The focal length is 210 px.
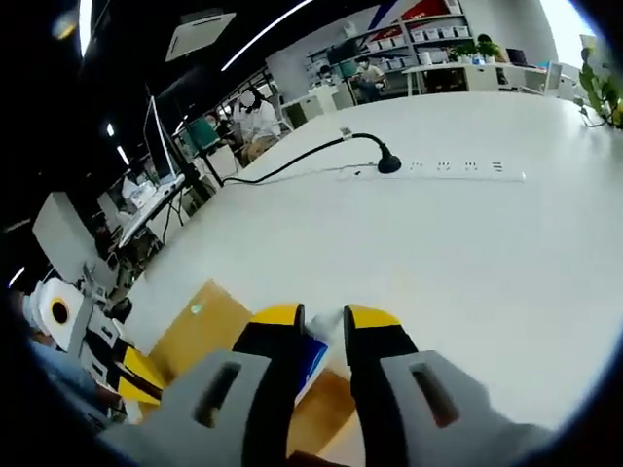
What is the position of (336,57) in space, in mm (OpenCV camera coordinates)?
(274, -2826, 2840)

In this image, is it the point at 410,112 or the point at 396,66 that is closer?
the point at 410,112

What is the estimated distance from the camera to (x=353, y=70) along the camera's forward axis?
3.04m

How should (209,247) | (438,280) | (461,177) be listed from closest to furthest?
(438,280), (461,177), (209,247)

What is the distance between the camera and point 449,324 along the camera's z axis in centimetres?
11.4

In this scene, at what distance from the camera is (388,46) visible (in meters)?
3.27

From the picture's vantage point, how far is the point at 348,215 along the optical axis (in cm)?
25.9

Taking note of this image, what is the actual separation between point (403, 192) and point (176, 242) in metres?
0.55

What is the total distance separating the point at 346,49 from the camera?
2.68 metres

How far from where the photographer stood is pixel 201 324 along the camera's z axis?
0.17 m

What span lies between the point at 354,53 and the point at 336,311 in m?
3.90

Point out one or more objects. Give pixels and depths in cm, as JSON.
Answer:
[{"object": "board", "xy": [200, 326], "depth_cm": 16.4}, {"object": "power strip", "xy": [438, 172], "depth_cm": 25.0}, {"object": "table", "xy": [467, 253], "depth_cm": 14.8}]

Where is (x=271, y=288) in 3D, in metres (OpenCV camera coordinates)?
(-0.055, 0.079, 0.215)

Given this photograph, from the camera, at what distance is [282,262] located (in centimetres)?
24.1

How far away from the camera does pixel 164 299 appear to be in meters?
0.28

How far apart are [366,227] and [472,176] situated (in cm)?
16.2

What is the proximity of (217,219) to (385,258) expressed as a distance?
39.4cm

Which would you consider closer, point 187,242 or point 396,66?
point 187,242
